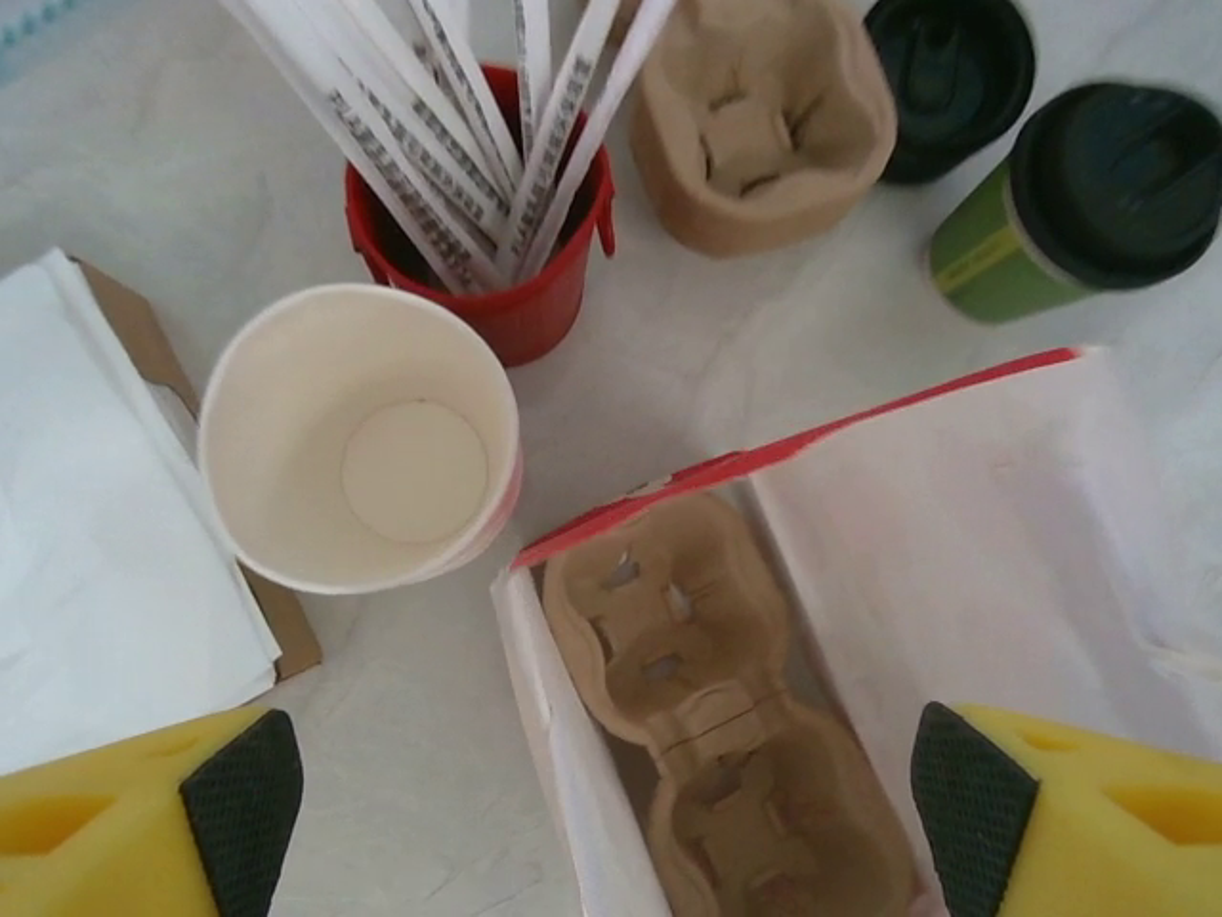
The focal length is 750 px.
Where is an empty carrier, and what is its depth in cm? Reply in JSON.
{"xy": [764, 117], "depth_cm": 36.2}
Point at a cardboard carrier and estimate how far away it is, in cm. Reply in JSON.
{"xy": [709, 734], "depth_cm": 31.7}
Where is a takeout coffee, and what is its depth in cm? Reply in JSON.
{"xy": [1087, 203], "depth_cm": 29.1}
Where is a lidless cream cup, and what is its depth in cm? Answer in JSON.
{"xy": [361, 444], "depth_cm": 30.8}
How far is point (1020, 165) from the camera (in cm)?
30.4
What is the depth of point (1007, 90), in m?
0.36
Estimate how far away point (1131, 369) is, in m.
0.42
